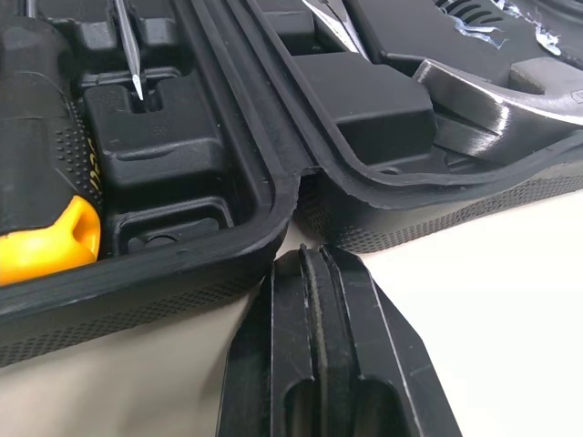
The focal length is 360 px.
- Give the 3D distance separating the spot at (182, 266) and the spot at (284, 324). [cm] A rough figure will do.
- 2 cm
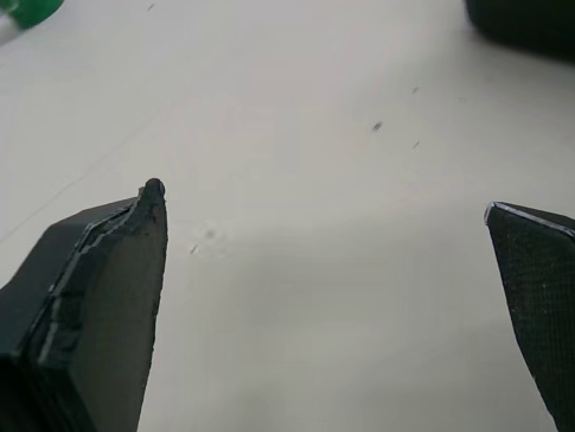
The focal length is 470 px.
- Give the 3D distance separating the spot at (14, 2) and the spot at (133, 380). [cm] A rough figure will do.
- 54 cm
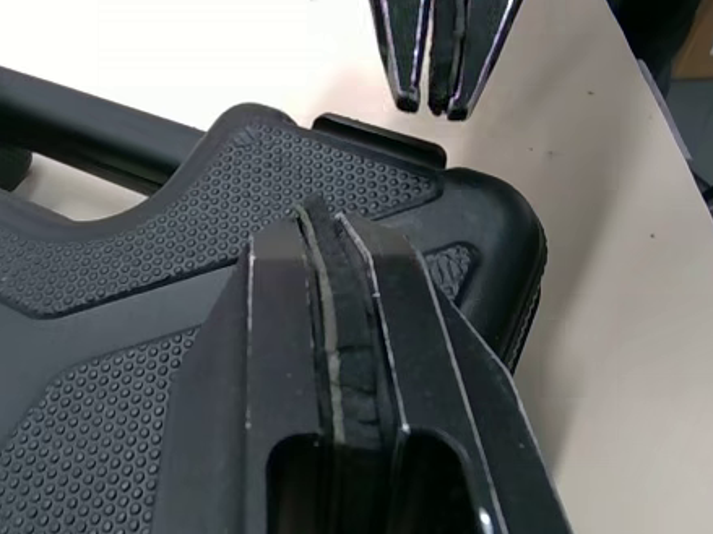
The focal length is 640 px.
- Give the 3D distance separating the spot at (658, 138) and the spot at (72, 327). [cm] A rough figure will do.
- 17 cm
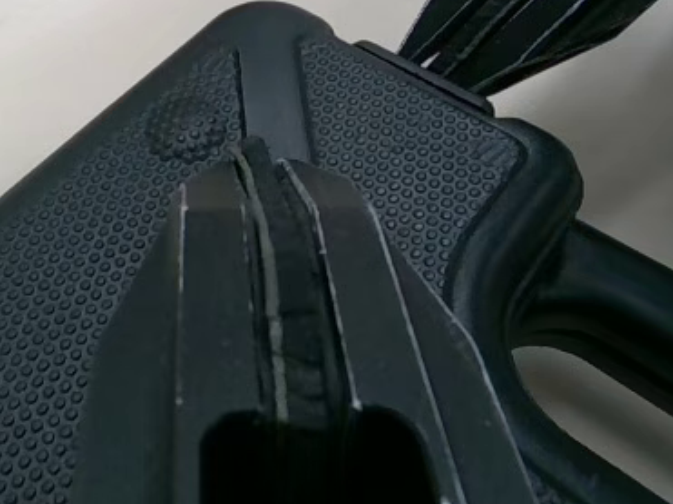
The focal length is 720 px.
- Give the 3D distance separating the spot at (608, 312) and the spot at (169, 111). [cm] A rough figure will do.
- 7 cm
